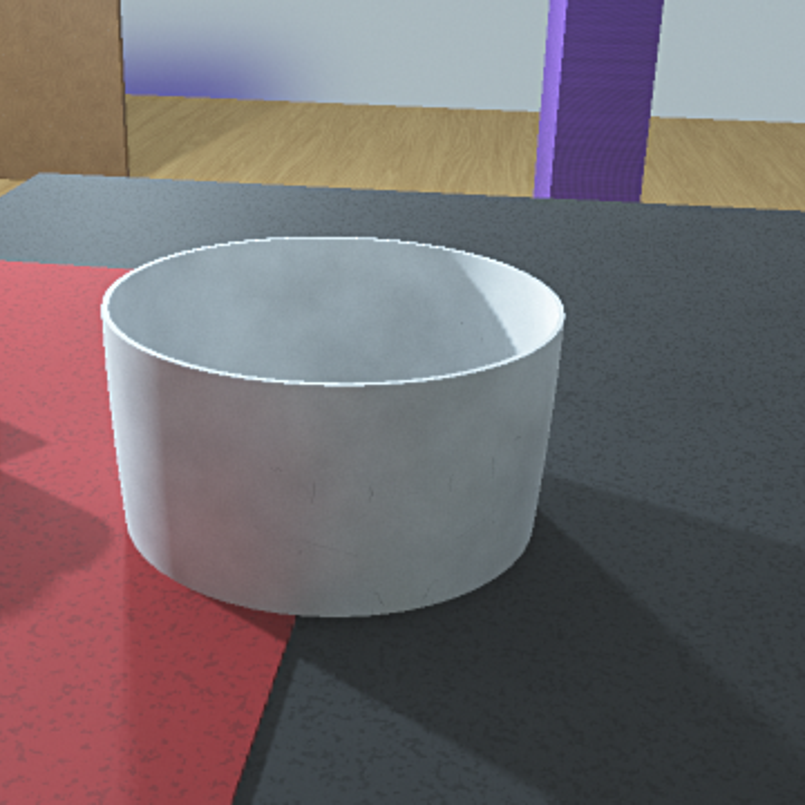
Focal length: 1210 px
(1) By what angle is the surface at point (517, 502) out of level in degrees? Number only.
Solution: 86
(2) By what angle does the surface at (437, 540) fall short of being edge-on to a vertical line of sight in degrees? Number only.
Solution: 4
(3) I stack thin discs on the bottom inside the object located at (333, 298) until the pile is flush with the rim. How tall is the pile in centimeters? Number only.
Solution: 7
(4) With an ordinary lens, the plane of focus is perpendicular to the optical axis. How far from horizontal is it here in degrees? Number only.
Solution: 67
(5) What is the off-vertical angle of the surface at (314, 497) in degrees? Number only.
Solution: 3
